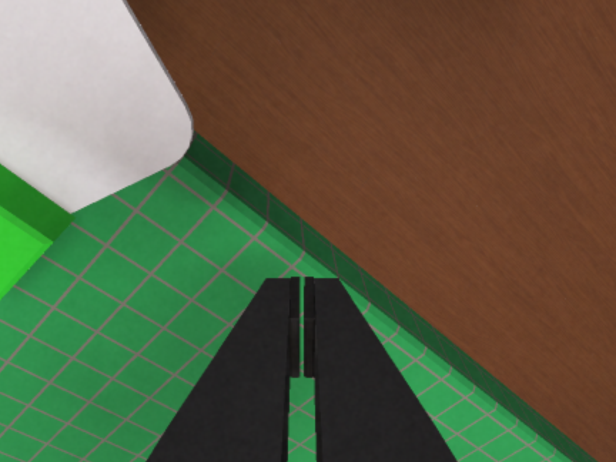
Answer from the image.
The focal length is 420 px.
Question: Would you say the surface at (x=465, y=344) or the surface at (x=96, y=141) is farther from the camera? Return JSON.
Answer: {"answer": "surface at (x=465, y=344)"}

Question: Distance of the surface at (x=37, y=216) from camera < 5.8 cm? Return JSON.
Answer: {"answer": false}

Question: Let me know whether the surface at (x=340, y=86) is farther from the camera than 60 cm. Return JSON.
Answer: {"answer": true}

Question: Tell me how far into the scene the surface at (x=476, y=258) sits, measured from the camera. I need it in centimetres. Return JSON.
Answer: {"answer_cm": 101.6}

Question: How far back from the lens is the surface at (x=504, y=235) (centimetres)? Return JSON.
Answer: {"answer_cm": 99.0}

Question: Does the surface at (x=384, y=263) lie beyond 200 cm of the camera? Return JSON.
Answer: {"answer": false}

